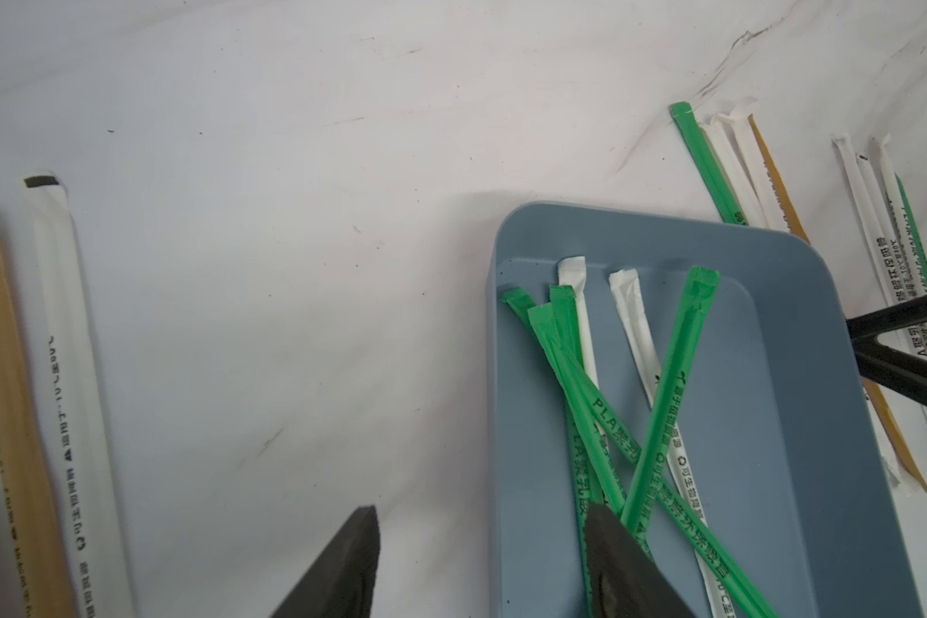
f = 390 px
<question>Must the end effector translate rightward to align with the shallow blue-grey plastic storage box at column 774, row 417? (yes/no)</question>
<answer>yes</answer>
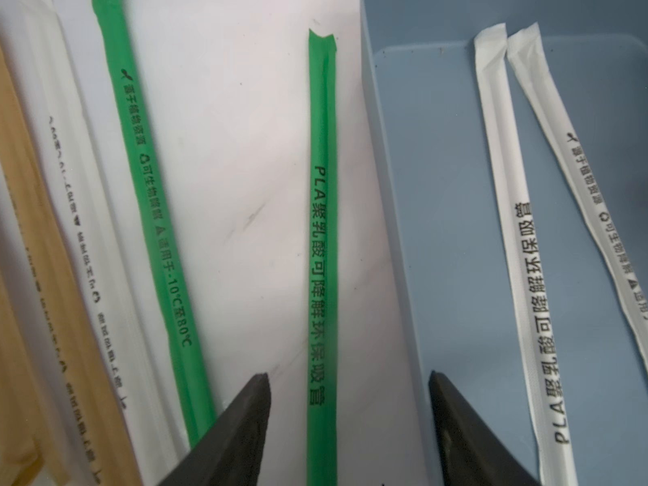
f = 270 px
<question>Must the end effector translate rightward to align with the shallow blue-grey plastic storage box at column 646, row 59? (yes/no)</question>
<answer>yes</answer>
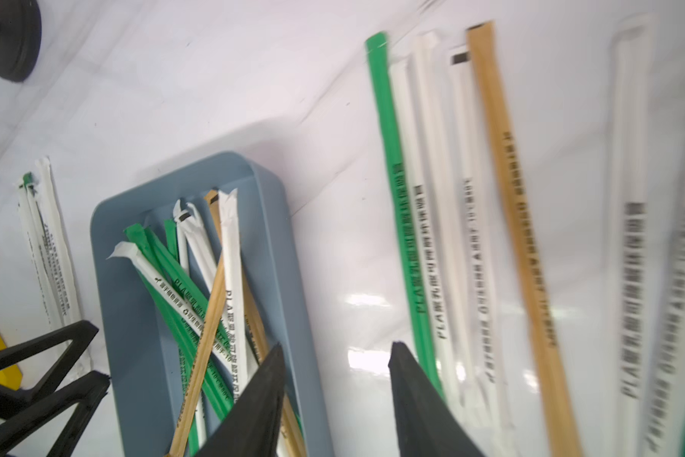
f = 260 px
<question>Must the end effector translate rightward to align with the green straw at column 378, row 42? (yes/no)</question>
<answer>yes</answer>
